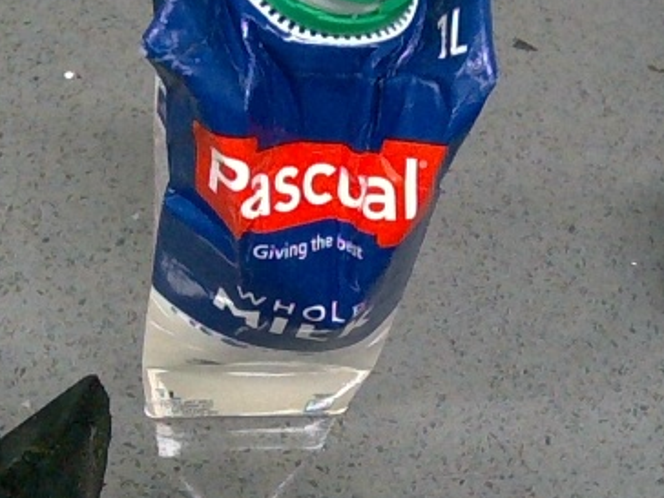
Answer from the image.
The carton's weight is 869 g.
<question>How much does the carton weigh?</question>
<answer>The carton weighs 869 g.</answer>
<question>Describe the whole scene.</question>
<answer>A crumpled blue and white carton with a green cap and a red label lies on a speckled grey surface. The dark tip of what looks like a gripper finger shows in the lower left corner.</answer>
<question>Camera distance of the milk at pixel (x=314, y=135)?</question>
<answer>Somewhere near 12.3 centimetres.</answer>
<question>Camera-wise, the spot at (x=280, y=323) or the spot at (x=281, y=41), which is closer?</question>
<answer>The spot at (x=281, y=41), by the look of it.</answer>
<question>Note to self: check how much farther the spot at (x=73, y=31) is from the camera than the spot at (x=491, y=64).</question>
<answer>Estimated 23.3 centimetres.</answer>
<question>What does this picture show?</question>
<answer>It shows a dented Pascual whole milk carton on a grey speckled surface.</answer>
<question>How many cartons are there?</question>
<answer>There is one carton.</answer>
